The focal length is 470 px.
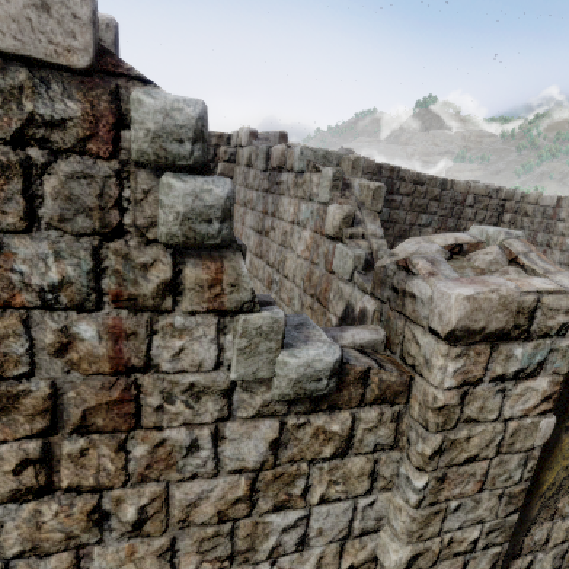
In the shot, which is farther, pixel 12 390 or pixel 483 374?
pixel 483 374

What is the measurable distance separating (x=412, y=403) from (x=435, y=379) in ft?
1.24

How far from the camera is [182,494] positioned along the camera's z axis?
318 centimetres

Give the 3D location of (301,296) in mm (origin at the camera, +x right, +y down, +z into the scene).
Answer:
(289, 195, 6995)

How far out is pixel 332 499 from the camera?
3565 mm

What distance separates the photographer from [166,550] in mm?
3237

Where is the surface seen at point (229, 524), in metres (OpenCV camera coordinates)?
(-0.40, 1.77, 3.34)

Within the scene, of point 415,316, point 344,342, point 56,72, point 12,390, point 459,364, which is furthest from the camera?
point 344,342

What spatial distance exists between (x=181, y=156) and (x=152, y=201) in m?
0.30

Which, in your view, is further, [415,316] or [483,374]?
[415,316]

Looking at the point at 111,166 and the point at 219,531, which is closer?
the point at 111,166

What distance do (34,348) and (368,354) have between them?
2293 mm

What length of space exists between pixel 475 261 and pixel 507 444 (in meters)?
1.58

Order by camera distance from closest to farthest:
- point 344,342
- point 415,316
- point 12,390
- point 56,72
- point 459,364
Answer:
point 56,72 → point 12,390 → point 459,364 → point 415,316 → point 344,342

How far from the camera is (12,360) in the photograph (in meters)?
2.70

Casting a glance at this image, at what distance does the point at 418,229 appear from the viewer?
1447 centimetres

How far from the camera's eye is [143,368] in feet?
9.51

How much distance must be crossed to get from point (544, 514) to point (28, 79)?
569 cm

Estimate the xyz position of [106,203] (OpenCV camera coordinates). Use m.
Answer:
(-0.92, -0.42, 2.65)

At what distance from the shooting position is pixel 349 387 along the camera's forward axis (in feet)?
11.0

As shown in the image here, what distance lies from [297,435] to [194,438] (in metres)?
0.73

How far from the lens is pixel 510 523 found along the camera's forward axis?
3.96 meters

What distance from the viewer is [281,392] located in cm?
312
